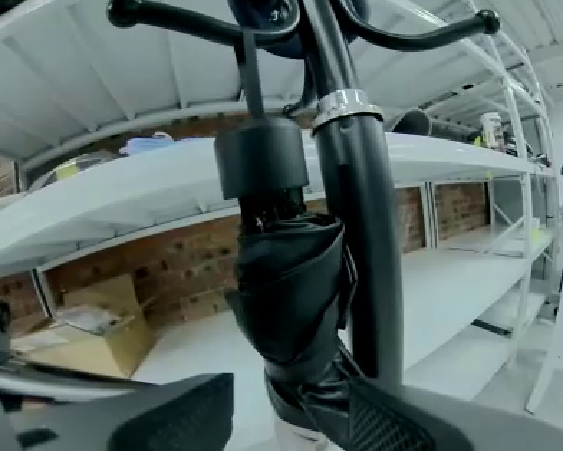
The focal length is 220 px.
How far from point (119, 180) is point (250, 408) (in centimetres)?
42.9

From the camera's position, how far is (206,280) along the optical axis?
0.877 m

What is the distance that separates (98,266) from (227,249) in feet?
1.838

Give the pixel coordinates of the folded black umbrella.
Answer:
(285, 290)

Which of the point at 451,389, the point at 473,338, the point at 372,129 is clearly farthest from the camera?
the point at 473,338

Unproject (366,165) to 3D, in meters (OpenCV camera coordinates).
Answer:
(0.054, -0.040, 0.135)

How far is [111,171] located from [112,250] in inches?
29.56

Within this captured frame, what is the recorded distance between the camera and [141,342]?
0.549 m

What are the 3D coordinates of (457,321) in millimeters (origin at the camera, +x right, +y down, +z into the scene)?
(483, 238, 446)

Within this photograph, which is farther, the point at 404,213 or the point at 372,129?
the point at 404,213

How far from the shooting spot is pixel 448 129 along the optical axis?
138.5 cm

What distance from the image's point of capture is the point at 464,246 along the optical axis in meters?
1.060

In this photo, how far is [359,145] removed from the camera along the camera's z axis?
0.134 metres

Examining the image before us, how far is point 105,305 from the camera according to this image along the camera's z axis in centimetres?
61.2

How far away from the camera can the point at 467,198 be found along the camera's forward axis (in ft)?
4.785

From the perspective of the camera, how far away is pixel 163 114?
0.782 m

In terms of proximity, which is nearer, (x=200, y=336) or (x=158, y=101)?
(x=200, y=336)

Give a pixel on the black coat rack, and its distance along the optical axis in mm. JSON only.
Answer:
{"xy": [358, 200], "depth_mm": 138}

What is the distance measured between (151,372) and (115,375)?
98 millimetres
